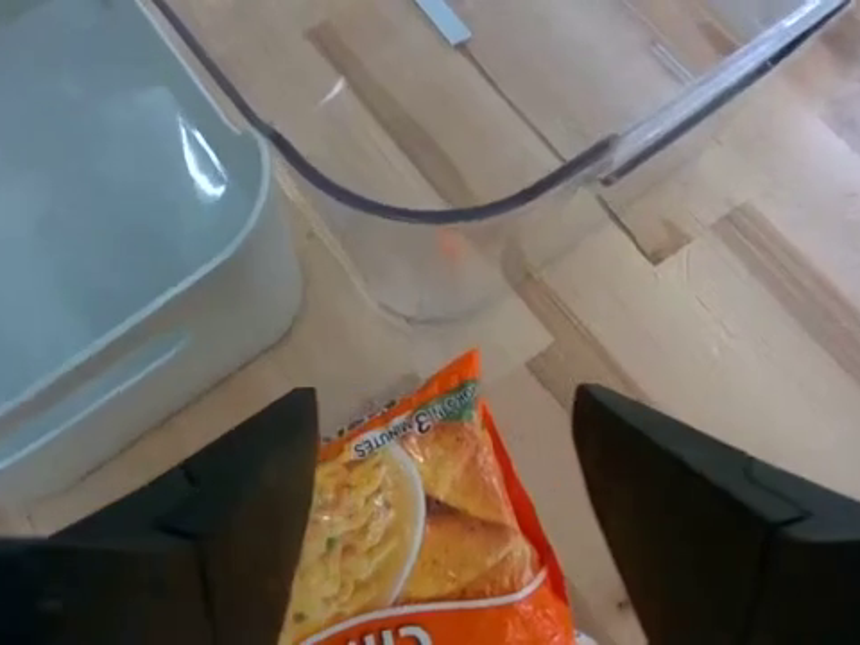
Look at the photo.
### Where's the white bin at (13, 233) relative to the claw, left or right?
Going by the photo, left.

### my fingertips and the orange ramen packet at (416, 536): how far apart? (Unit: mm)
Estimated at 51 mm.

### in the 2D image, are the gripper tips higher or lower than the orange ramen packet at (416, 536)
In the 2D image, the gripper tips appear higher than the orange ramen packet at (416, 536).

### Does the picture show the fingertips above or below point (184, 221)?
The fingertips appear below point (184, 221) in the picture.

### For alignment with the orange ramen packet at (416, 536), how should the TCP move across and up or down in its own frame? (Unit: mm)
Shift 7 mm left and 46 mm down.

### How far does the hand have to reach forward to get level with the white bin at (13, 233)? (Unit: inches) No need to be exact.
5 in ahead.

